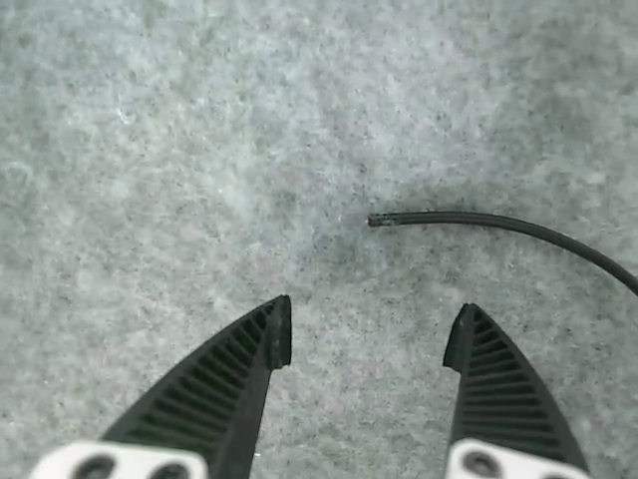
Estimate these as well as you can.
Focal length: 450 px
Q: What's the front-to-back distance from the spot at 479,318 to the spot at 289,425, relative to the camera? Answer in metres. No need to be exact. Digits only.
A: 0.04
Q: From where the camera sits, does the spot at 465,436 lie nearer than the spot at 177,155? (yes/no)
A: yes
Q: What's the length of the vector from the spot at 473,195 to the spot at 177,155? Answer in metres. No need to be exact. Digits only.
A: 0.10
Q: Using depth, how far is the spot at 450,177 from the spot at 201,99? Answer in metres. No need to be exact. Digits only.
A: 0.09
Q: depth from camera for the spot at 450,177
Answer in metres. No need to be exact. Digits only.
A: 0.15
